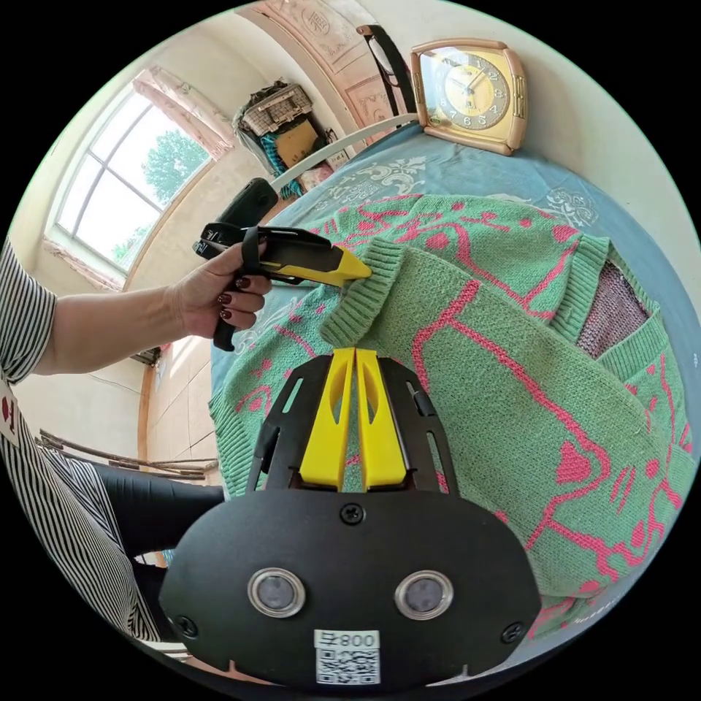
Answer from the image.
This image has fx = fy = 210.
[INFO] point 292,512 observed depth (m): 0.044
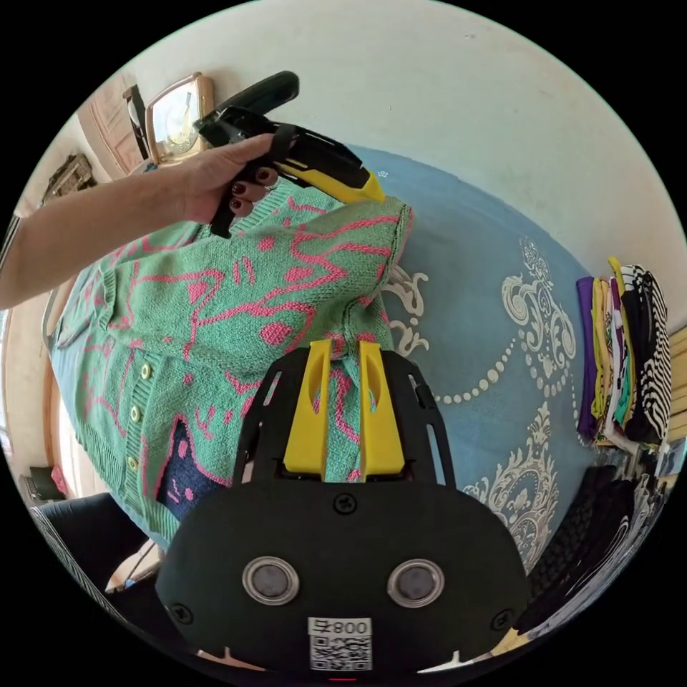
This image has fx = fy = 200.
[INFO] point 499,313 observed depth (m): 0.255
